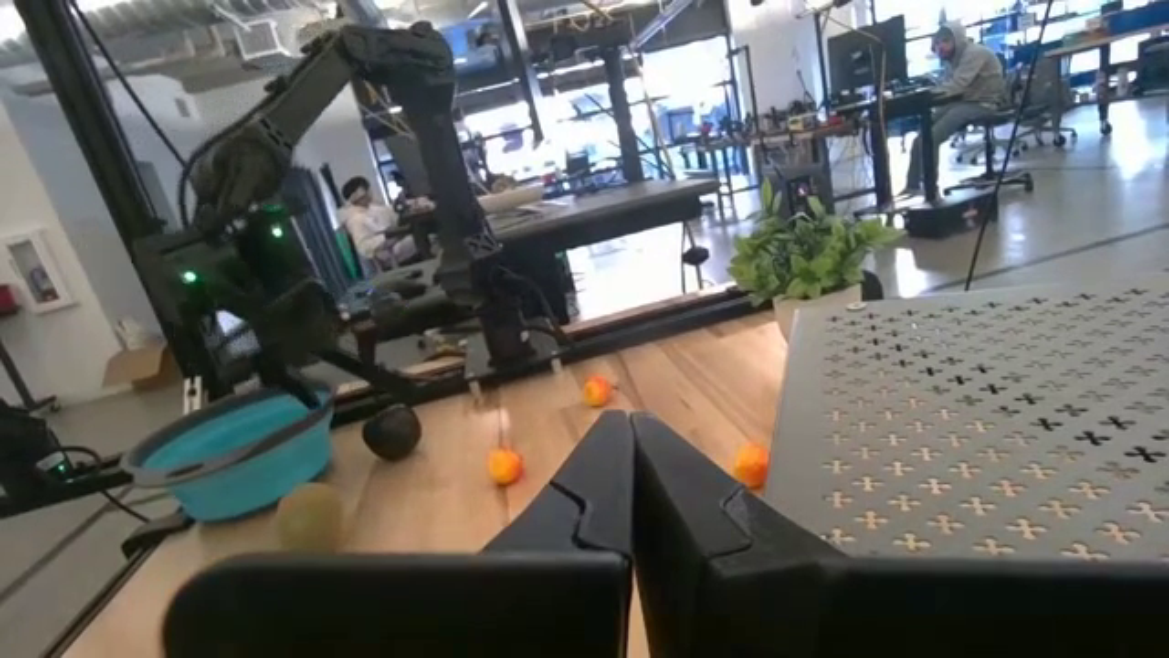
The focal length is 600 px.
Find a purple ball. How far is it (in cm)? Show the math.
Pixel: (389, 434)
Endpoints: (371, 449), (417, 418)
Size in pixels = √((417 − 371)² + (449 − 418)²) = 55 px
Physical size ≈ 5.4 cm
Depth = focal length × physical size ÷ size in pixels = 600 × 5.4 ÷ 55 = 58.9 cm
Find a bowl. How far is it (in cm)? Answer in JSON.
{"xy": [240, 456], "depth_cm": 53.0}
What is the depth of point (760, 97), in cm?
433.9
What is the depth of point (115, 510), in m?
0.69
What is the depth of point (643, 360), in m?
0.74
